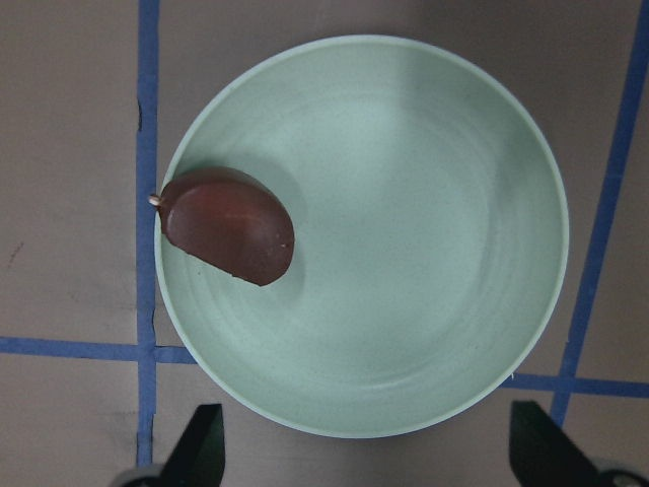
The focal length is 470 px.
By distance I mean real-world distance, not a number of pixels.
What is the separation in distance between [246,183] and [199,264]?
6.1cm

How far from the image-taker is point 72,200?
0.245 metres

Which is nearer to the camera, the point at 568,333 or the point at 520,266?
the point at 520,266

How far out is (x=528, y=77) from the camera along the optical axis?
0.771 feet

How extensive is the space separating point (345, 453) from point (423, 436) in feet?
0.157

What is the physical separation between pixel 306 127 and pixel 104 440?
0.715 feet

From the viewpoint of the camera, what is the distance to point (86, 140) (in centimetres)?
23.8

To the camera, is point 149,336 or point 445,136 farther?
point 149,336

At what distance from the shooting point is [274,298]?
25.5cm

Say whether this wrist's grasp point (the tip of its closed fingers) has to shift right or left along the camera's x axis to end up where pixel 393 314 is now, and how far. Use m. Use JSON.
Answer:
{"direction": "right", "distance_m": 0.024}

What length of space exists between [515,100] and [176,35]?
163 mm

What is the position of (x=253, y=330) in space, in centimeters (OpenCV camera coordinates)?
(-4.2, 4.8, 25.8)

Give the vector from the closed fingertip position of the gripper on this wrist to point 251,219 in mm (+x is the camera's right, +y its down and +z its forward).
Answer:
(-45, -68, 42)

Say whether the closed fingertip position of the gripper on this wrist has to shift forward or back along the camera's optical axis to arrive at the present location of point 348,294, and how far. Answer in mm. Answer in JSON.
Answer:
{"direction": "forward", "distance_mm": 95}

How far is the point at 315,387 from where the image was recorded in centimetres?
26.0

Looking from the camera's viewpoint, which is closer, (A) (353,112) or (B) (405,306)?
(A) (353,112)

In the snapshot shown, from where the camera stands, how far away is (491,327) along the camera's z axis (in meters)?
0.255

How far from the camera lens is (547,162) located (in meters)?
0.219

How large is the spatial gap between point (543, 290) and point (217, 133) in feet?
0.587

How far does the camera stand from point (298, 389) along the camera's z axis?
0.847ft

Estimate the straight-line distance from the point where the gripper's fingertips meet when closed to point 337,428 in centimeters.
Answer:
9.8

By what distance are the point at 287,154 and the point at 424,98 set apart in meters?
0.073

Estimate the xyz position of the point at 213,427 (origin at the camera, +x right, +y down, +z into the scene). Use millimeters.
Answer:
(-33, 53, 133)

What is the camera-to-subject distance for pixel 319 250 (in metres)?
0.250

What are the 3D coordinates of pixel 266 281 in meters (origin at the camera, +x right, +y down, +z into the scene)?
(-0.029, 0.018, 0.219)
